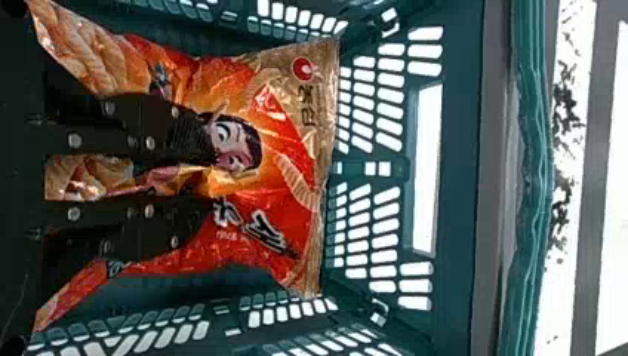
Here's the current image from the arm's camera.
(1) What's the camera's distance to pixel column 609, row 307?
Solution: 2.22 m
(2) In this picture, how far from the camera is pixel column 551, row 307?
Solution: 1.87 m
(3) What's the distance between pixel column 579, row 128 and pixel column 551, row 307?
Solution: 1.09 m
